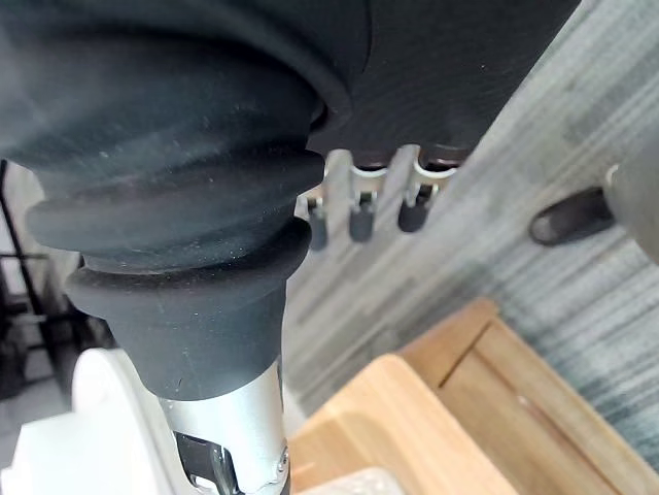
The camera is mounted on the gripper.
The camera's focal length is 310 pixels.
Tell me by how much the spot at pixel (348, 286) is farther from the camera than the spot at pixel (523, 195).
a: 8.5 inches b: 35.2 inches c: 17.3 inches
a: 8.5 inches
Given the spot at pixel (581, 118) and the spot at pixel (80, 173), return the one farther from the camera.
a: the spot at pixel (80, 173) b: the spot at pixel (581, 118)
b: the spot at pixel (581, 118)
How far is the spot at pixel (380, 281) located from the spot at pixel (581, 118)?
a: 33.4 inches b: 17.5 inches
b: 17.5 inches
